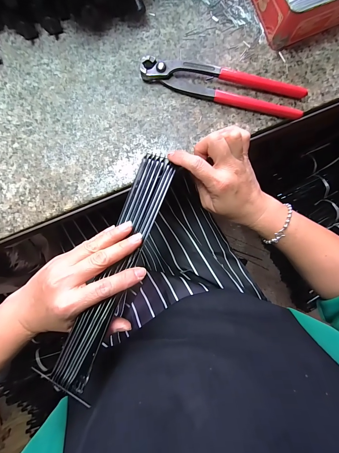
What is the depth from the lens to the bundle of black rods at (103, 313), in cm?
23.6
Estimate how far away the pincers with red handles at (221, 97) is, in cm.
27.1
